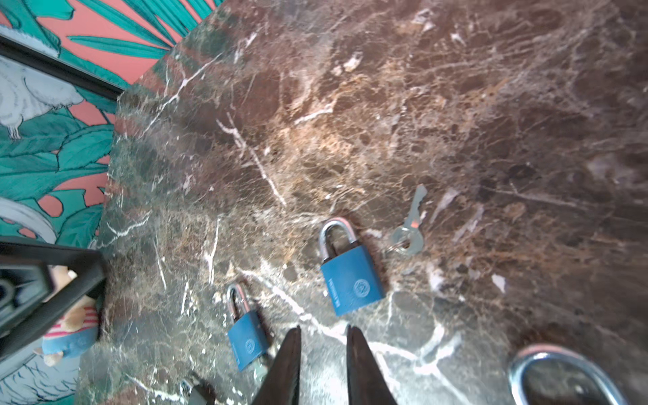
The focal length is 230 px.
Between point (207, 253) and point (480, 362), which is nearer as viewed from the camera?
point (480, 362)

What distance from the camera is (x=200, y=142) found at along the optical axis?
0.31 meters

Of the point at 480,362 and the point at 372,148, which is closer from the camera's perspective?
the point at 480,362

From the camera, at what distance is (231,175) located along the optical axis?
0.26 meters

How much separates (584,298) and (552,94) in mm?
94

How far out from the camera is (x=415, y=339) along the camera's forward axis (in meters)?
0.14

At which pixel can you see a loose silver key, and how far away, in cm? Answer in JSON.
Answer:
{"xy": [410, 227], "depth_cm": 14.7}

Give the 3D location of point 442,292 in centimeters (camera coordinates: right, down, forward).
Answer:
(7.1, 4.5, 13.3)

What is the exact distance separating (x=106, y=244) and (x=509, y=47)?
27.26 inches

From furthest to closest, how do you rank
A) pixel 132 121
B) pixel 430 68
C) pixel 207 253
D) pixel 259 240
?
pixel 132 121, pixel 207 253, pixel 259 240, pixel 430 68

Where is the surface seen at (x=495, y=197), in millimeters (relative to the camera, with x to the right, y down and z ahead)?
(95, -6, 124)

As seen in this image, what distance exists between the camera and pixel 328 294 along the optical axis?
0.17 m

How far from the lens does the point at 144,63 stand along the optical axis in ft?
1.65

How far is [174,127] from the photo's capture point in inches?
14.37

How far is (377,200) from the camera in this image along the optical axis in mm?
162

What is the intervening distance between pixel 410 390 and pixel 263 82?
0.28 m

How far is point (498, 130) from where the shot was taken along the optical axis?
0.13 m

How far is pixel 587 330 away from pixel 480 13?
16.8 cm
